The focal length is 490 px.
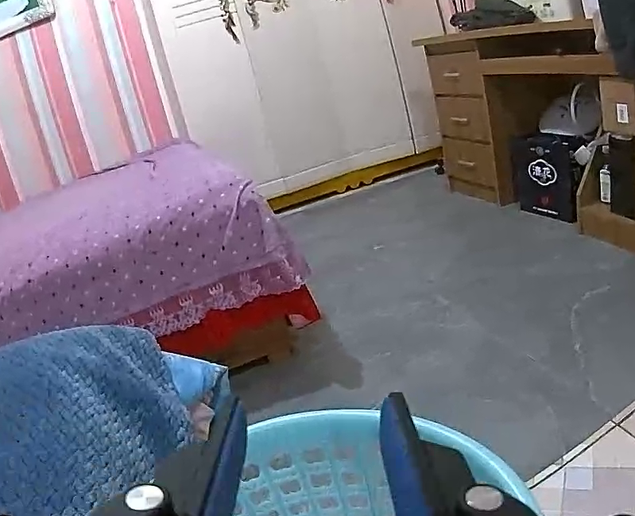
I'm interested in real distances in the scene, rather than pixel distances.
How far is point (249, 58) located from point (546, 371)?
6.502 ft

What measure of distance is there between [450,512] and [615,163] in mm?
1574

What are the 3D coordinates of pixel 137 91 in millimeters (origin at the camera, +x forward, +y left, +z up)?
(2666, 1068, 998)

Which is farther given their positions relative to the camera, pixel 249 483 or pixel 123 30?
pixel 123 30

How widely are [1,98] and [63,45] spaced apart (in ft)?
1.59

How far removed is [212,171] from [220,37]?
1.25 m

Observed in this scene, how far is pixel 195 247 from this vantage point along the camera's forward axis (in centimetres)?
105.1

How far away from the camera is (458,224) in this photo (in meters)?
1.86

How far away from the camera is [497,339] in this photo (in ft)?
3.72

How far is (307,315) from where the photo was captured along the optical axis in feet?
3.83

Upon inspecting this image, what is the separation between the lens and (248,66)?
2283 mm

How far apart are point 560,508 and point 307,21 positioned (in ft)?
7.77

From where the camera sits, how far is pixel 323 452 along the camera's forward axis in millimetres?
306

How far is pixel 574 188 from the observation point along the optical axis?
5.166 feet

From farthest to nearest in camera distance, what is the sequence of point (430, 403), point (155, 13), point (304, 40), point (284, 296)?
point (304, 40) > point (155, 13) > point (284, 296) > point (430, 403)

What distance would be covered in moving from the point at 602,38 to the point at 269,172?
68.59 inches

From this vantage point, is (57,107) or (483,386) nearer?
(483,386)

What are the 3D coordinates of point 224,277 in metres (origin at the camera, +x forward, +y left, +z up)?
(1.086, 0.208, -0.044)

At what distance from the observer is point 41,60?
2392mm

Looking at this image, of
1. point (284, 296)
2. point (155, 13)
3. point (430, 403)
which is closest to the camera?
point (430, 403)

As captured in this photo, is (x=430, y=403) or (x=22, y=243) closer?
(x=430, y=403)

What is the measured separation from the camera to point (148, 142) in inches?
109.24

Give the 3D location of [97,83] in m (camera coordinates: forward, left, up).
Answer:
(2.565, 1.295, 1.042)
